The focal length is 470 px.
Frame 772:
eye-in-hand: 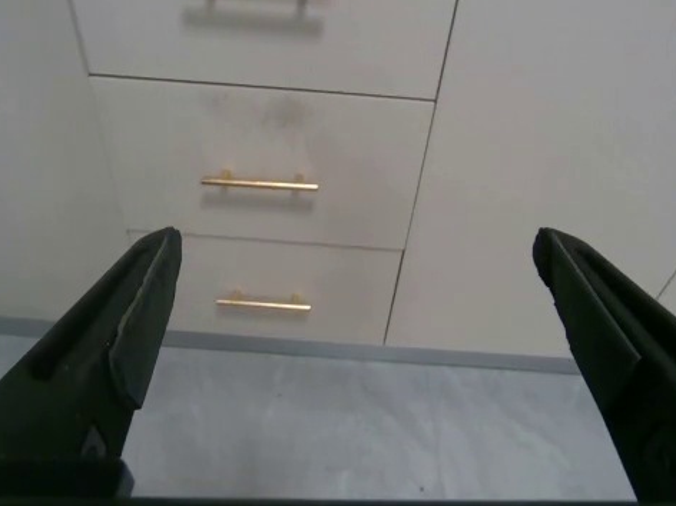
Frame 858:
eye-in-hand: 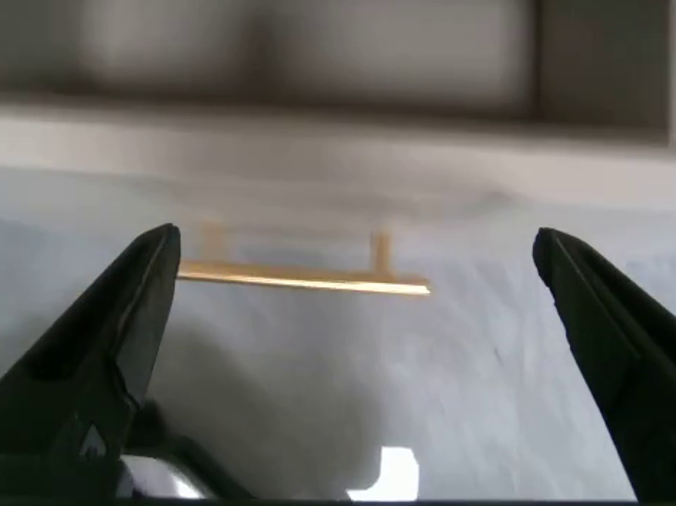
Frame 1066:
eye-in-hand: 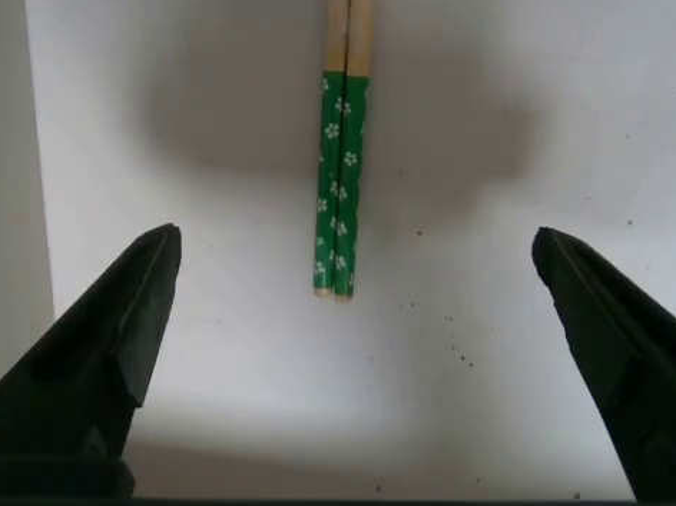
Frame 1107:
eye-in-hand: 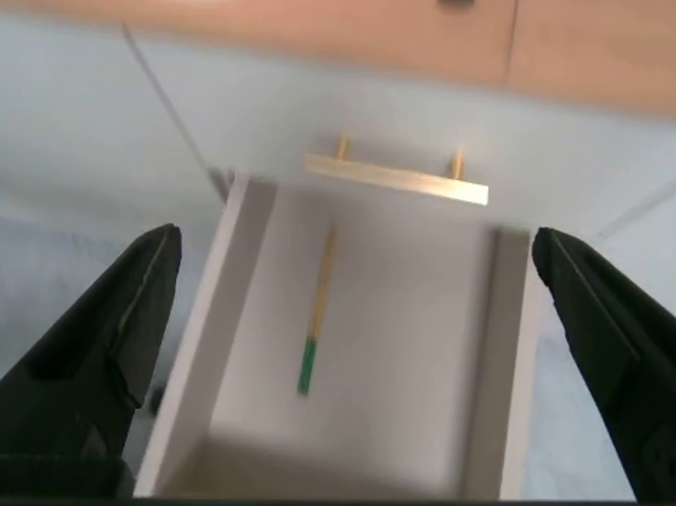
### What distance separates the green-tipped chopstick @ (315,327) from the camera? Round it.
61 centimetres

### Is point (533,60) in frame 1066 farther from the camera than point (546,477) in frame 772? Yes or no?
no

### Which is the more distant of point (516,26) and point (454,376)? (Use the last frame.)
point (454,376)

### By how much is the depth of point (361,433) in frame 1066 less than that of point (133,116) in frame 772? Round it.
34 centimetres

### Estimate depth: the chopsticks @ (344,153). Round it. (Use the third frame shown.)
15 centimetres

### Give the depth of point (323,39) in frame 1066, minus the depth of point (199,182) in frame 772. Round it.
-44 centimetres

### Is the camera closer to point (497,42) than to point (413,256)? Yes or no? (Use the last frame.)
yes

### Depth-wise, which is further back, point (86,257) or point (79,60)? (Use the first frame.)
point (86,257)

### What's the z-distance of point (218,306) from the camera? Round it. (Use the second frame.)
66 centimetres

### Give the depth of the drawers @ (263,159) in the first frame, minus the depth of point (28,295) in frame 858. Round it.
-12 centimetres

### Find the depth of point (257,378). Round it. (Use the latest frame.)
59 centimetres

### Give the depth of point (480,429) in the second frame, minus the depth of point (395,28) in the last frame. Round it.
39 centimetres

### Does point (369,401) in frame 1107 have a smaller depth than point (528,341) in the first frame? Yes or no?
yes

